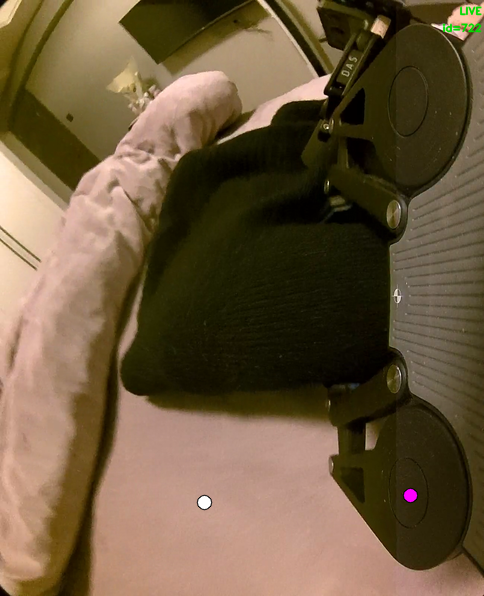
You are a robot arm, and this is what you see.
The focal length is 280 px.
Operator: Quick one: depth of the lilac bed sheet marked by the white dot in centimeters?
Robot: 16.5
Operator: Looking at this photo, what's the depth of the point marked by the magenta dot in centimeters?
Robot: 4.5
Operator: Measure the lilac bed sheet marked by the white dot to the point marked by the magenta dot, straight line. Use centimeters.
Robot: 17.5
